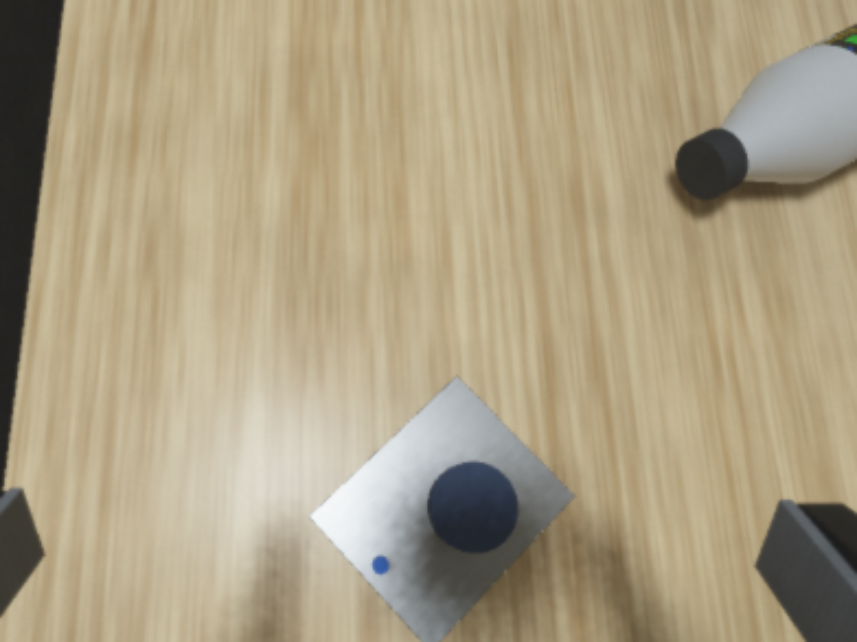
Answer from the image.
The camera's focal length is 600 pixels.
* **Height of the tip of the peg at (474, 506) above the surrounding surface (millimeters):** 11
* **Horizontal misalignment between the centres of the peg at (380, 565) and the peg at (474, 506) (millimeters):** 45
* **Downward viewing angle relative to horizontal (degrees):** 72
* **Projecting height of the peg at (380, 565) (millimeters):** 7
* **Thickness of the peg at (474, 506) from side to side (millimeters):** 37
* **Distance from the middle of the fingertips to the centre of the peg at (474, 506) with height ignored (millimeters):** 42
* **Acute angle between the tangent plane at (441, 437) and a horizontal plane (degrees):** 0
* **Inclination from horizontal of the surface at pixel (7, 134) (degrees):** 90
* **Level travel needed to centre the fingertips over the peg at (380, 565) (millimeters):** 22
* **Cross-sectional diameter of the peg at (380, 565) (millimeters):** 7
